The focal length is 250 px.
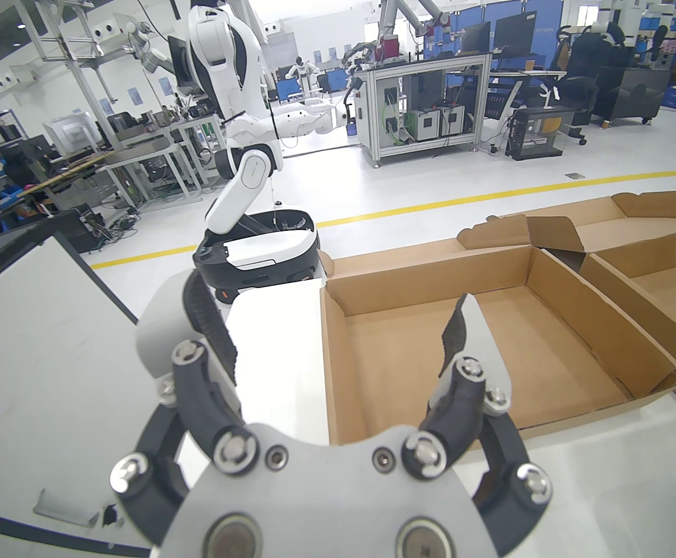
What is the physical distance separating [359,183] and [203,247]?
1.790m

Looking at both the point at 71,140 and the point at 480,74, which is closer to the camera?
the point at 480,74

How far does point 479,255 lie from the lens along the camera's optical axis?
14.37 inches

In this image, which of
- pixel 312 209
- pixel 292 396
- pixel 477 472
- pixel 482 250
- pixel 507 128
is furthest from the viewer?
pixel 507 128

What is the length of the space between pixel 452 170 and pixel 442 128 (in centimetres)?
66.5

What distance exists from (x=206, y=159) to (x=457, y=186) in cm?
329.9

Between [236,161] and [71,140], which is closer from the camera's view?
[236,161]

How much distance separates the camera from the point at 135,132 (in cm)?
322.8

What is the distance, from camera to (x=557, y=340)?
0.302 m

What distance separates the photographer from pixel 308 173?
3.129 metres

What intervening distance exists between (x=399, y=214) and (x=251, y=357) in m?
1.902

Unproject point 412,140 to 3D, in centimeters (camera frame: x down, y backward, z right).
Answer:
(-165.4, -289.2, 96.5)

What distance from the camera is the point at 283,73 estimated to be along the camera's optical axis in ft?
14.313

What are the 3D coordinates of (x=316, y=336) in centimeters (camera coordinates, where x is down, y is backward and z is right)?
(8.4, -39.7, -2.1)

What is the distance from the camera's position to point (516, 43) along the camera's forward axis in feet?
6.918

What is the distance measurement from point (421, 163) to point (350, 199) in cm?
104.9

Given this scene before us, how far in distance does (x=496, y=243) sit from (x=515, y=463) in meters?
0.457

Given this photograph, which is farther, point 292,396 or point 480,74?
point 480,74

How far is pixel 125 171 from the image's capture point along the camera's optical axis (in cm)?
329.7

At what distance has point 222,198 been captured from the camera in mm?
1270

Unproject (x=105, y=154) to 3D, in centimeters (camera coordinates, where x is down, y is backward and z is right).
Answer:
(-162.4, -299.0, -283.4)

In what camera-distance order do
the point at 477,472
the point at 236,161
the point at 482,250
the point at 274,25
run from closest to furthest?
the point at 477,472 < the point at 482,250 < the point at 236,161 < the point at 274,25

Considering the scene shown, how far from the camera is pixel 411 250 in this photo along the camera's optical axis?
60.7 cm
